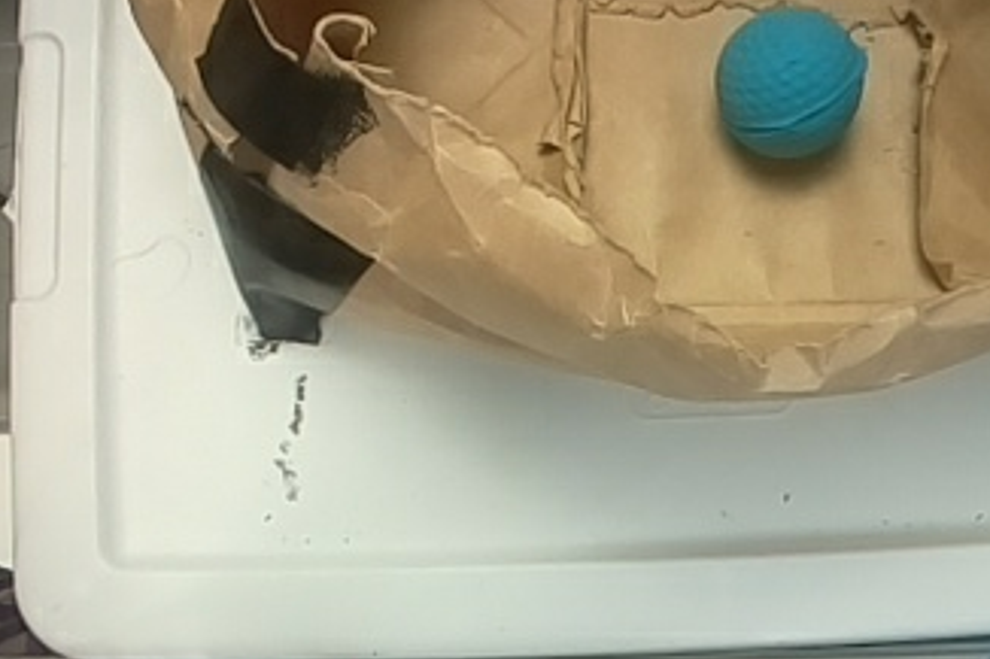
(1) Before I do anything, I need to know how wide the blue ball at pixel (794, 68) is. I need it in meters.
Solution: 0.040 meters.
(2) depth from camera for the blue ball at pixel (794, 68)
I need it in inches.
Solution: 10.8 inches.
